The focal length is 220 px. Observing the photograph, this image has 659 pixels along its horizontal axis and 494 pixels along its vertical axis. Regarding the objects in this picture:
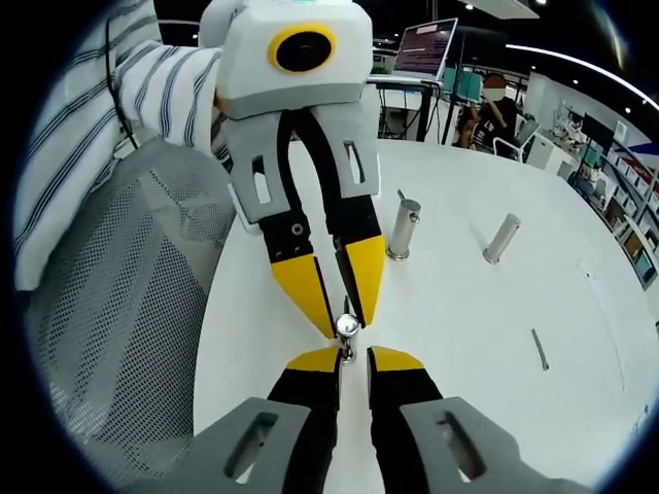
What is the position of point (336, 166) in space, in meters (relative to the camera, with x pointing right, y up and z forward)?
(-0.004, 0.043, 0.105)

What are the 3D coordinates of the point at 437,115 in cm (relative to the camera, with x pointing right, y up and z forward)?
(84.9, 122.7, 156.3)

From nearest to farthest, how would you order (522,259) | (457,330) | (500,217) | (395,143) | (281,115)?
(281,115) → (457,330) → (522,259) → (500,217) → (395,143)

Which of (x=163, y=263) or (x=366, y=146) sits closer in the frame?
(x=366, y=146)

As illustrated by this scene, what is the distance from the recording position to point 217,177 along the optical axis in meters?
0.28

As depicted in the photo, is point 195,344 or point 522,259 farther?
point 522,259

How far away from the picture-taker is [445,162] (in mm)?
426

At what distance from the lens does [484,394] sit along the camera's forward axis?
12.4 centimetres

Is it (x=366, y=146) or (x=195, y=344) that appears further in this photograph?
(x=195, y=344)

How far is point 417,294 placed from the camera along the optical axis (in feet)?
0.65

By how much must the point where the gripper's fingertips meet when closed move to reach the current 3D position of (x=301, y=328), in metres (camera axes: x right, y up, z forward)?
(-0.039, -0.003, 0.047)

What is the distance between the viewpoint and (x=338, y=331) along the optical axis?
0.11 meters

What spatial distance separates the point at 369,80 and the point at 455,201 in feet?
1.27

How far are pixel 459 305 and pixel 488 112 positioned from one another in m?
2.22

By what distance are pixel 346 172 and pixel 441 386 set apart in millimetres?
168

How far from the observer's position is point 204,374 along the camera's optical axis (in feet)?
0.44

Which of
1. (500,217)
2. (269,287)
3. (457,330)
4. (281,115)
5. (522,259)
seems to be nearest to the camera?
(281,115)

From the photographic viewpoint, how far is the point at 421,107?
2.151 feet

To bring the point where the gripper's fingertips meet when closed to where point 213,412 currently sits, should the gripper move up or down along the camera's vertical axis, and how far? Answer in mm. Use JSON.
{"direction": "down", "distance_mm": 65}

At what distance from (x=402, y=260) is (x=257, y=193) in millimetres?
168

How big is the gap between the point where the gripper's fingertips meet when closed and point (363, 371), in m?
0.04

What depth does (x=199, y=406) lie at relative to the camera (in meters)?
0.11

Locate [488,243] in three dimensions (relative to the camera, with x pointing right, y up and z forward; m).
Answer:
(0.196, 0.010, 0.247)

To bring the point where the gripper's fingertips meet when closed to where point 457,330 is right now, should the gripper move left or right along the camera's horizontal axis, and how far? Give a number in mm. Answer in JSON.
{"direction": "right", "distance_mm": 100}

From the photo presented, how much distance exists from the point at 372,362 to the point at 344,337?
0.02m

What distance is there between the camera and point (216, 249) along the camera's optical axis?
0.26 m

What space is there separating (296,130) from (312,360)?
133 mm
